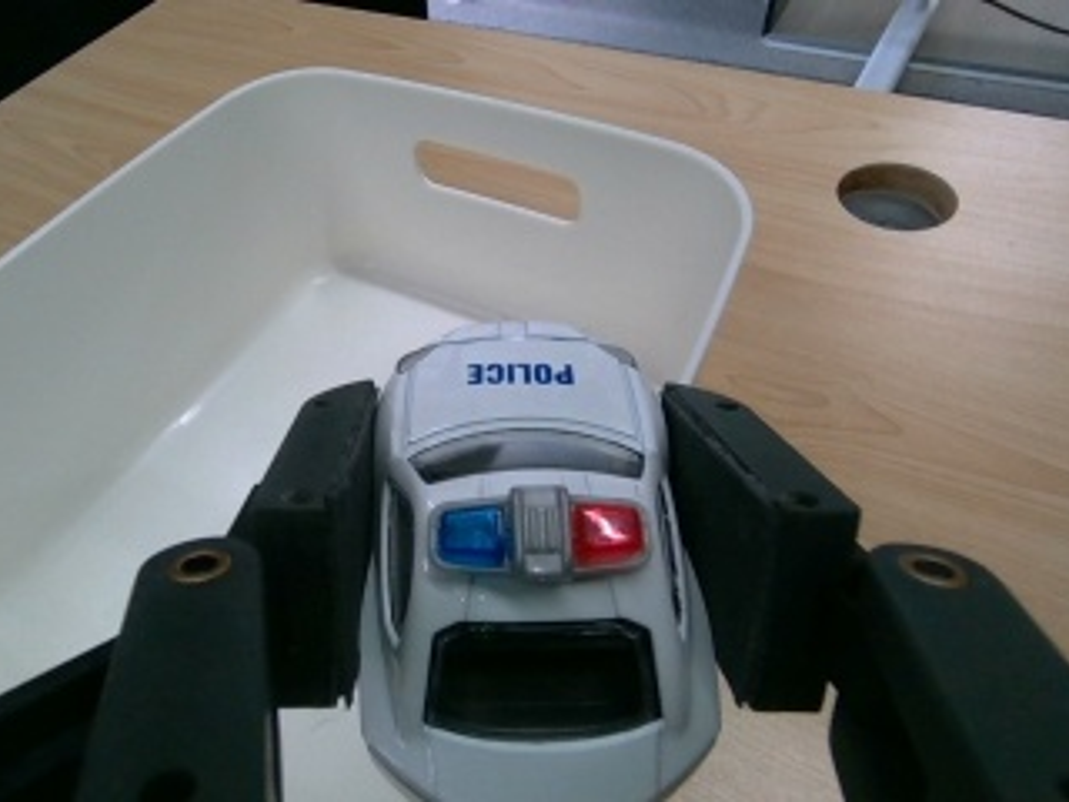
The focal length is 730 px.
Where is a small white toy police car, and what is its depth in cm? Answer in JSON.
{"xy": [539, 683], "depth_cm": 7.8}
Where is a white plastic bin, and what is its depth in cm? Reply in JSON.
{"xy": [48, 442], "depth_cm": 25.6}
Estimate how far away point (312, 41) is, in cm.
49.4
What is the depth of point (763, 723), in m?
0.20
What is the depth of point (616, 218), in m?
0.25
